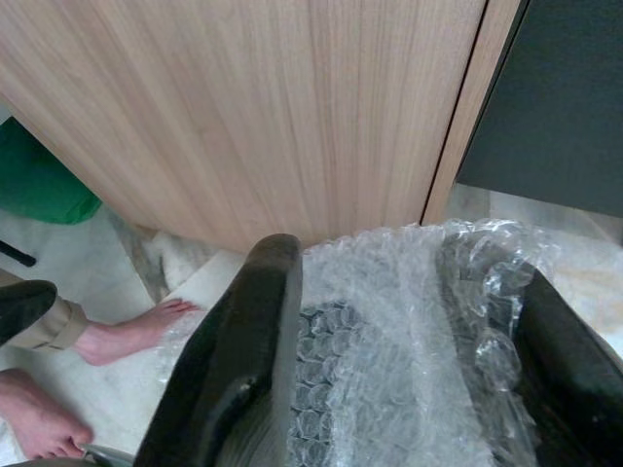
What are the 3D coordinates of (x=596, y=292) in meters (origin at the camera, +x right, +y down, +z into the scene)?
(0.511, 0.116, 0.701)

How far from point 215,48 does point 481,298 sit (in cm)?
27.2

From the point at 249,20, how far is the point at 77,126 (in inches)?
12.71

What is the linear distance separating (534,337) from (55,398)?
85.4 cm

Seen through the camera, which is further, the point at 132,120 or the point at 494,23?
the point at 132,120

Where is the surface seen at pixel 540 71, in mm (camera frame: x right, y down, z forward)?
(230, -156, 392)

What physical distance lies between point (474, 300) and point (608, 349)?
2.2 cm

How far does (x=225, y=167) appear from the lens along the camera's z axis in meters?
0.46

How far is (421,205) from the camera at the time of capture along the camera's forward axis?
0.40 meters

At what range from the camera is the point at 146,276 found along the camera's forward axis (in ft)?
2.64

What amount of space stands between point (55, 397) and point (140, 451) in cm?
82.6

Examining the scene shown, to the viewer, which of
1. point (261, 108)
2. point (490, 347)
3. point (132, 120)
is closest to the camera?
point (490, 347)

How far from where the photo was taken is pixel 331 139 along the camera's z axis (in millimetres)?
344

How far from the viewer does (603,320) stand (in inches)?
26.85

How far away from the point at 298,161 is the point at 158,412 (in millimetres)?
351

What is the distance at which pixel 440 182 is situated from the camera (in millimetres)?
353

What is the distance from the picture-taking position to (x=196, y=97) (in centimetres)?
34.5

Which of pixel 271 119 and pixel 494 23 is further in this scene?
pixel 271 119

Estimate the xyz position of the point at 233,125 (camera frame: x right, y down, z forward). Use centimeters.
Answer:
(-7.3, -9.5, 36.9)

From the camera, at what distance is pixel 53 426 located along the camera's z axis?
66.1cm

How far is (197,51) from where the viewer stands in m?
0.29

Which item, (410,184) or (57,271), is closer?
(410,184)

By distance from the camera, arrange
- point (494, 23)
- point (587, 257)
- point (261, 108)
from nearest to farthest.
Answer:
1. point (494, 23)
2. point (261, 108)
3. point (587, 257)
